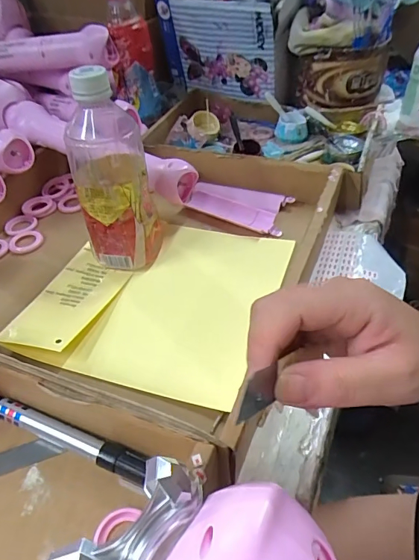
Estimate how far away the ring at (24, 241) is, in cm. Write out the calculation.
Endpoints: (8, 248), (43, 237)
Actual size: about 4.2 cm
Size in pixels = sqrt((43 - 8)^2 + (248 - 237)^2) = 37 px
Focal length: about 430 px
Depth = focal length * actual size / size in pixels = 430 * 4.2 / 37 = 48.8 cm
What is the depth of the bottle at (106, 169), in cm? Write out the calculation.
Endpoints: (85, 66), (132, 270)
Actual size: about 19.4 cm
Size in pixels = sqrt((132 - 85)^2 + (270 - 66)^2) = 209 px
Depth = focal length * actual size / size in pixels = 430 * 19.4 / 209 = 39.9 cm
